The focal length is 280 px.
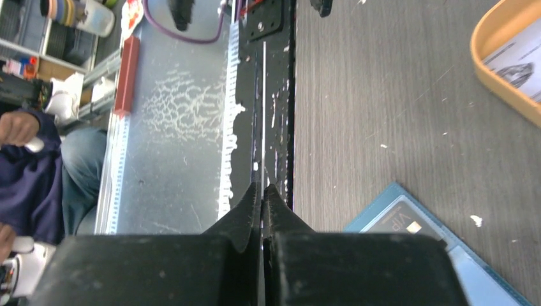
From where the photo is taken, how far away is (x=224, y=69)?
1.579ft

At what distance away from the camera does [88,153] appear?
0.800 meters

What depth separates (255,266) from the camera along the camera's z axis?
6.1cm

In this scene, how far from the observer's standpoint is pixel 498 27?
23.5cm

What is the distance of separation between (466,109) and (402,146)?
0.065 metres

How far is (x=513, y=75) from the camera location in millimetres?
225

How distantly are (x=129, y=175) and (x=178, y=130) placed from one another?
0.630ft

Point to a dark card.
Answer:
(403, 222)

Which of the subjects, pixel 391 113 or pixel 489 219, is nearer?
pixel 489 219

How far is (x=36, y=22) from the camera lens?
299.0 cm

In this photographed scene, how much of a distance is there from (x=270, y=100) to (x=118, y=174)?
46.4cm

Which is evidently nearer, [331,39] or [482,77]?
[482,77]

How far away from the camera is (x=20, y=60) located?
2912mm

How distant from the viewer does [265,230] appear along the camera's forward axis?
8.5cm

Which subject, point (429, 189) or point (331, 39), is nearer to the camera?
point (429, 189)

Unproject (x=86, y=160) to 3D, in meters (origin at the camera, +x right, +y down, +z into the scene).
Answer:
(-0.531, 0.011, 0.803)

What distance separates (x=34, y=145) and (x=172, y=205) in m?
0.532

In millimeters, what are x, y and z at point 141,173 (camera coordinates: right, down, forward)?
(-272, 38, 597)
